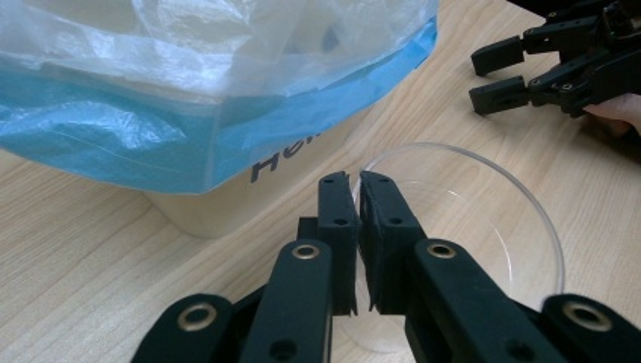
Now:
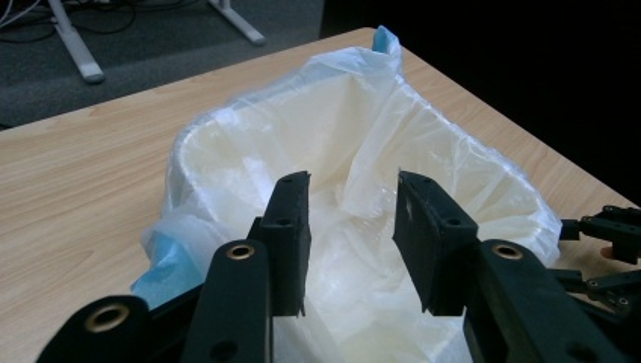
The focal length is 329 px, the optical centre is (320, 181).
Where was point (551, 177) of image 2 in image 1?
[496, 21]
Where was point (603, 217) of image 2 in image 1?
[548, 24]
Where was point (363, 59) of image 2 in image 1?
out of view
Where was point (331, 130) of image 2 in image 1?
out of view
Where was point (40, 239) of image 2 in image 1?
out of view
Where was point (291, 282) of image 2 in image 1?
on the gripper
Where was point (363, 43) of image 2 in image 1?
out of view
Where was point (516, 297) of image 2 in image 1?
on the gripper
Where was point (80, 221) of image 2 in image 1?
out of view
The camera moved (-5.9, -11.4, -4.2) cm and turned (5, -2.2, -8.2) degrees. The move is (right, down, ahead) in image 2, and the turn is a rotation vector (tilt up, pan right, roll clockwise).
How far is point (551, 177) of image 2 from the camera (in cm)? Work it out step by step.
Same point in image 1: (496, 21)
Lens distortion: small
With the camera's turn undone = (496, 21) rotated by (-5, 2.2, 8.2) degrees = (525, 79)
Shift in y = 79 - 177 = -98 px
Pixels from centre = 79 - 181 = -102 px
Depth = (focal length * move down - pixels from centre * move ahead) / shift = (329 * (-11.4) - (-102) * (-4.2)) / (-98) = (-3750.6 - 428.4) / (-98) = -4179 / (-98) = 42.6 cm
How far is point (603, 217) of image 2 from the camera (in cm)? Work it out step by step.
Same point in image 1: (548, 24)
Lens distortion: small
With the camera's turn undone = (548, 24) rotated by (-5, 2.2, 8.2) degrees = (577, 88)
Shift in y = 88 - 217 = -129 px
Pixels from centre = 88 - 181 = -93 px
Depth = (focal length * move down - pixels from centre * move ahead) / shift = (329 * (-11.4) - (-93) * (-4.2)) / (-129) = (-3750.6 - 390.6) / (-129) = -4141.2 / (-129) = 32.1 cm
